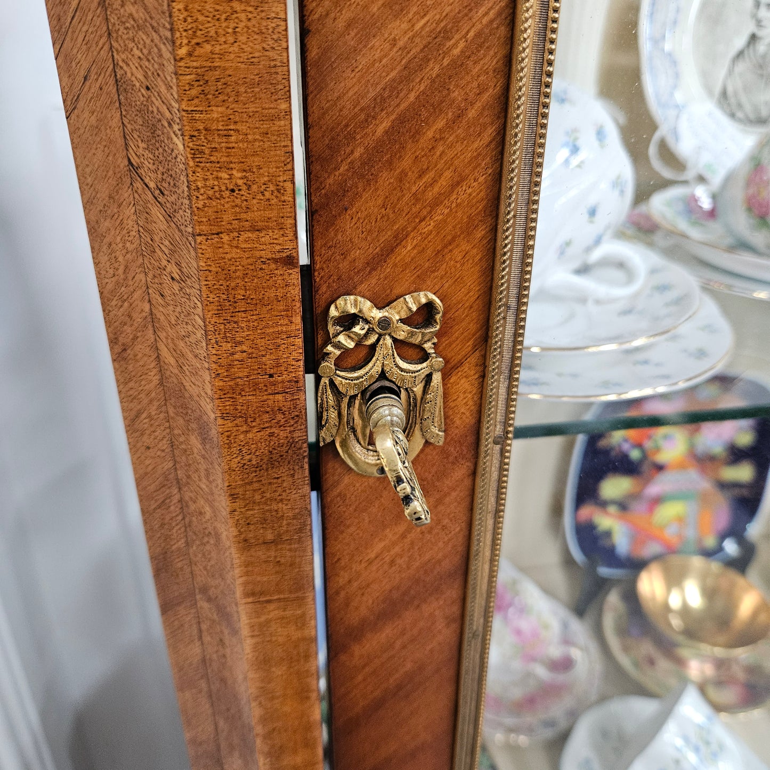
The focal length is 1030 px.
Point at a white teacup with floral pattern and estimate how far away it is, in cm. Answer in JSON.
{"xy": [582, 199], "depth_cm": 33.8}
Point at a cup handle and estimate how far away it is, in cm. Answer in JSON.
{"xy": [597, 286], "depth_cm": 35.9}
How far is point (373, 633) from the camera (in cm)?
37.2
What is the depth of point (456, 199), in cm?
30.4
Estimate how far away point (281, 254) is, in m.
0.286
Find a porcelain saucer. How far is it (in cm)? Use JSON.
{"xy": [633, 363], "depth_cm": 38.3}
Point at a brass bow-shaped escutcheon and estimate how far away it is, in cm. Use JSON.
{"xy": [382, 391], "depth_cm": 32.9}
